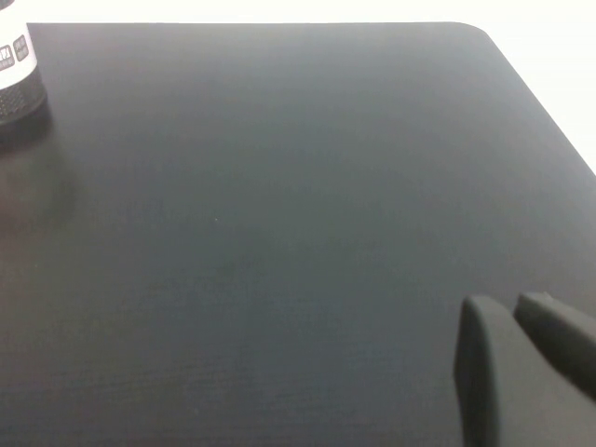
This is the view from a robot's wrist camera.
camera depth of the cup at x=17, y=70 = 41.1 cm
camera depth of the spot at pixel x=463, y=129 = 47.1 cm
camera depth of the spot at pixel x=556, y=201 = 39.7 cm
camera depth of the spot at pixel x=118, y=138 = 41.4 cm
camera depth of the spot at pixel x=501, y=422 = 7.3 cm
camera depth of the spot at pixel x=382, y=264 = 32.8 cm
